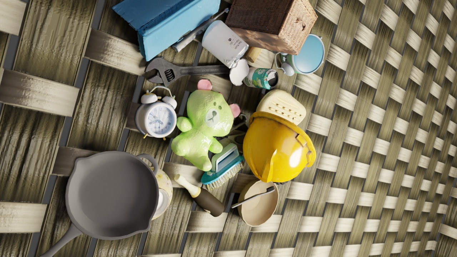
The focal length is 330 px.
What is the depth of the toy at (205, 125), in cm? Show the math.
Opposite edges: (220, 92), (185, 159)
Real size ≈ 18.8 cm
Apparent size = √((220 - 185)² + (159 - 92)²) = 76 px
Depth = focal length × real size / apparent size = 330 × 18.8 / 76 = 81.6 cm
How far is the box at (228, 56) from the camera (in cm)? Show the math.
Opposite edges: (209, 25), (247, 74)
Real size ≈ 15.8 cm
Apparent size = √((247 - 209)² + (74 - 25)²) = 62 px
Depth = focal length × real size / apparent size = 330 × 15.8 / 62 = 84.1 cm
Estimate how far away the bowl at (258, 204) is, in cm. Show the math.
Opposite edges: (256, 179), (256, 226)
Real size ≈ 14.8 cm
Apparent size = 226 - 179 = 47 px
Depth = focal length × real size / apparent size = 330 × 14.8 / 47 = 103.9 cm
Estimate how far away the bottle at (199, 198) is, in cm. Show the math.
Opposite edges: (175, 174), (221, 214)
Real size ≈ 16.3 cm
Apparent size = √((221 - 175)² + (214 - 174)²) = 61 px
Depth = focal length × real size / apparent size = 330 × 16.3 / 61 = 88.2 cm
